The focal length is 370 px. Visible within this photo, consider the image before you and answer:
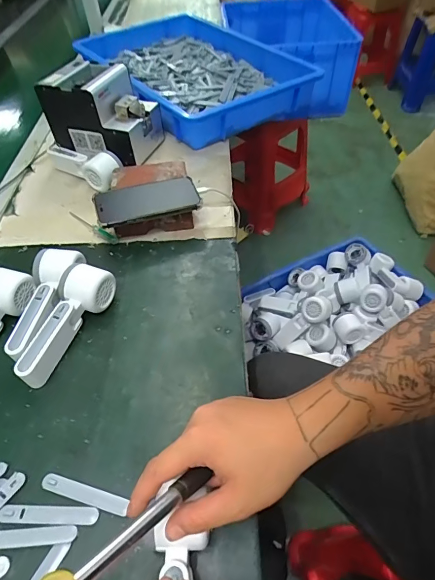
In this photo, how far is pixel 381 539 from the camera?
17.41 inches

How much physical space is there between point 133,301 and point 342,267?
73.4 cm

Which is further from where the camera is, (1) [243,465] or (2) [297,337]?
(2) [297,337]

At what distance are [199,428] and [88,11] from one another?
4.520 ft

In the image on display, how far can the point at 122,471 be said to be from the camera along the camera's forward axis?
0.38m

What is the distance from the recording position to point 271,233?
67.78 inches

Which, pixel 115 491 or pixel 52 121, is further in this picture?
pixel 52 121

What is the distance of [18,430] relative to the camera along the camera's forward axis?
1.352ft

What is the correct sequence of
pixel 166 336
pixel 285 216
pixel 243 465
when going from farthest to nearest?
pixel 285 216 → pixel 166 336 → pixel 243 465

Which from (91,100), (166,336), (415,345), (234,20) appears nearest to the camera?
(415,345)

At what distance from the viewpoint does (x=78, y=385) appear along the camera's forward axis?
0.44m

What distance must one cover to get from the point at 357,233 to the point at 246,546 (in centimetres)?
168.9

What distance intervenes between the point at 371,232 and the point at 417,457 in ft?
4.82

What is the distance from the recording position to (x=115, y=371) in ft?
1.50

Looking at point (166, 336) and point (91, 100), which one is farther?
point (91, 100)

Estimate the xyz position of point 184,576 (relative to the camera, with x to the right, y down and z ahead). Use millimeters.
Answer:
(-26, 221, 288)

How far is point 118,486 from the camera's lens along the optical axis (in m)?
0.37

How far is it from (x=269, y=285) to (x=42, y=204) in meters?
0.63

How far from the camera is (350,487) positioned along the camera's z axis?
0.47m

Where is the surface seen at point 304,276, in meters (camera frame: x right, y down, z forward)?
(0.227, -0.034, 0.974)

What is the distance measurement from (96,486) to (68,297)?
225 millimetres

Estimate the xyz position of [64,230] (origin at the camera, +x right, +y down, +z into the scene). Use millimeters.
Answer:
(-255, -99, 625)

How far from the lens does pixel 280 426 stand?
11.66 inches
